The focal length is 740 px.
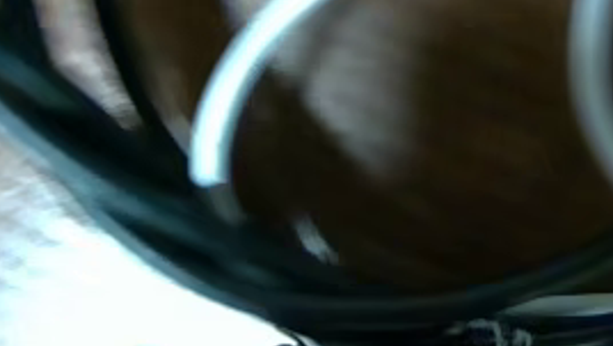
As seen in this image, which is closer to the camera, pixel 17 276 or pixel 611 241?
pixel 611 241

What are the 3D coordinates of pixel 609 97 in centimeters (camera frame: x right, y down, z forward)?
(4.2, -1.0, 9.8)

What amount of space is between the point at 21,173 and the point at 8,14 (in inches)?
0.98

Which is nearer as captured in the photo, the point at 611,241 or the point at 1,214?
the point at 611,241

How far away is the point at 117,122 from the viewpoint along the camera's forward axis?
0.11m

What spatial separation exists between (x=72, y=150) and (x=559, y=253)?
0.07 metres

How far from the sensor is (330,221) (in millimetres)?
110

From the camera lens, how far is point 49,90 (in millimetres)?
103

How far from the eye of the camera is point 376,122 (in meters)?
0.10

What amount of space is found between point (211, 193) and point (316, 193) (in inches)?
0.60

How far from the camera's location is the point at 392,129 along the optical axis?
0.10 m

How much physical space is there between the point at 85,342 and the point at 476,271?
0.204 ft

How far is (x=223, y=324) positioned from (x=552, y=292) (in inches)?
1.97

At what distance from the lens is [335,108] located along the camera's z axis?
0.347 ft

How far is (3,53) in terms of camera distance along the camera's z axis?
10.1 centimetres

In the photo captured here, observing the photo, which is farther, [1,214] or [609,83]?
[1,214]

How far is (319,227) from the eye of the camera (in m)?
0.11

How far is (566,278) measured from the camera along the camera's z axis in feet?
0.32

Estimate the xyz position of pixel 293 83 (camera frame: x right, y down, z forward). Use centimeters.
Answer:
(-0.1, -1.3, 10.6)

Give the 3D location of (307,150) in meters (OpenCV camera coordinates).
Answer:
(0.000, -0.003, 0.108)
